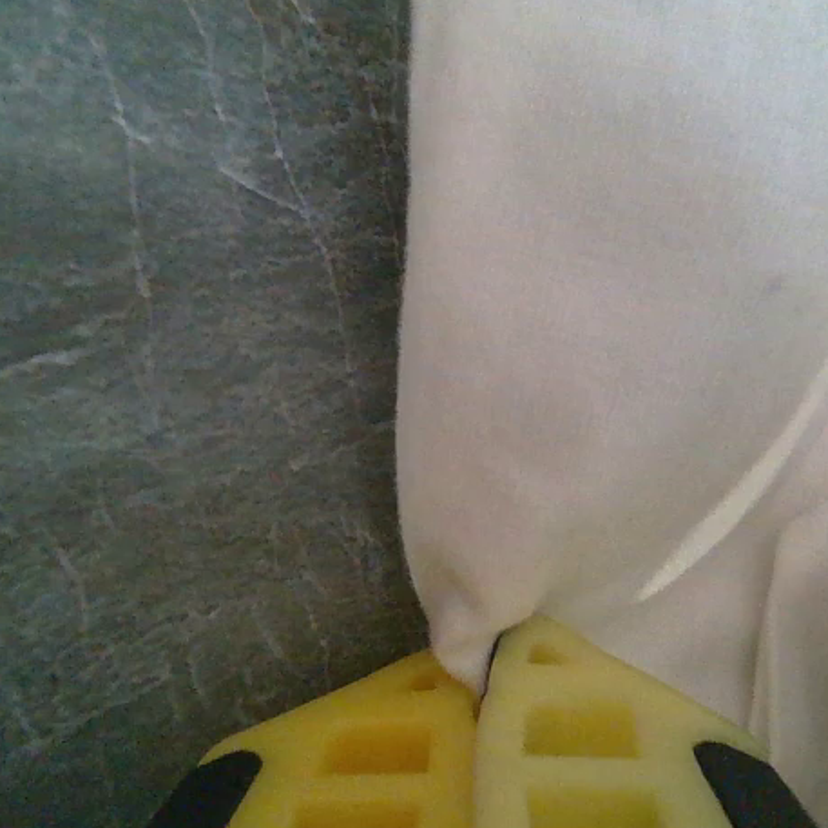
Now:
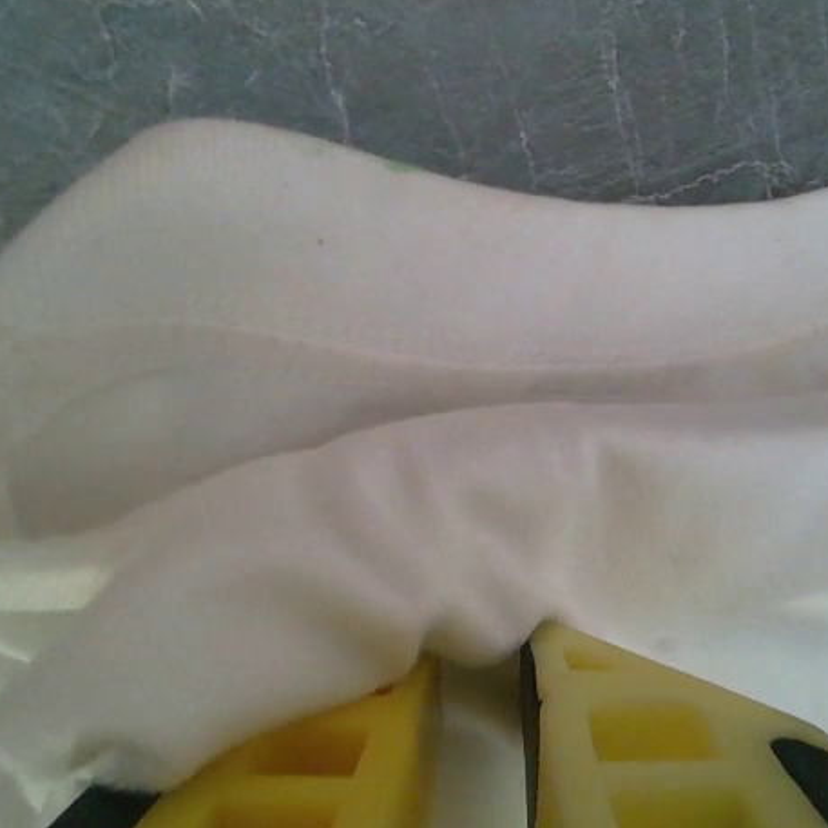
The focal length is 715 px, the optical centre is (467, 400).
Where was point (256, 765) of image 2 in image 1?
on the gripper
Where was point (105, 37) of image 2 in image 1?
out of view
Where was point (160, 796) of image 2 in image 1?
on the gripper
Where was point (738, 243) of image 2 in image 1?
out of view
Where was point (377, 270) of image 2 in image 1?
out of view
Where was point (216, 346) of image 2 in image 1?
out of view
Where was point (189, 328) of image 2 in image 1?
out of view
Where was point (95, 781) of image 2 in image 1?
on the gripper
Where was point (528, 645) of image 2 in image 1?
on the gripper
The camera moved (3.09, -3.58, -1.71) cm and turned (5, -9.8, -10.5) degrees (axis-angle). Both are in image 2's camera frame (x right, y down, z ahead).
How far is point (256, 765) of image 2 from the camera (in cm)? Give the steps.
In image 1: it moves with the camera, so can't triangulate
Depth ~ 6.4 cm
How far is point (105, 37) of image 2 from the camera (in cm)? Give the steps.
In image 1: out of view, so can't triangulate
Depth ~ 7.9 cm
